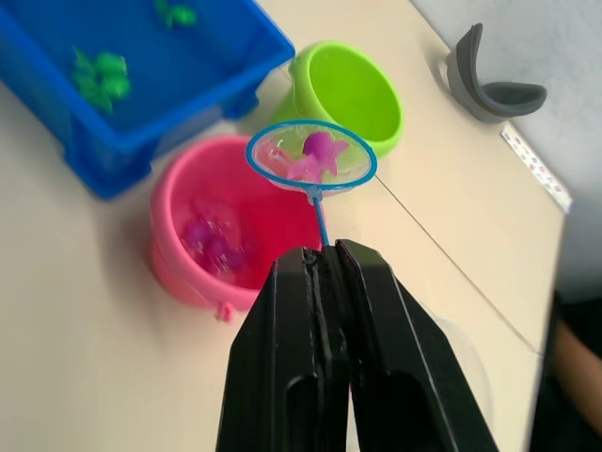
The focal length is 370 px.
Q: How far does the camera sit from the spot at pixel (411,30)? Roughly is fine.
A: Estimated at 62 cm.
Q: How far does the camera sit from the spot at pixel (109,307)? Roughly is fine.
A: Estimated at 26 cm.
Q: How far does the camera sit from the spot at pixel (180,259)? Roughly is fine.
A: Estimated at 20 cm.
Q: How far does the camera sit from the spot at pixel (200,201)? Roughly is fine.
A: Estimated at 28 cm.
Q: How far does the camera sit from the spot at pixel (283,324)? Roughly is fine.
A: Estimated at 6 cm.
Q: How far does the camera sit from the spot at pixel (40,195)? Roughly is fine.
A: Estimated at 26 cm.
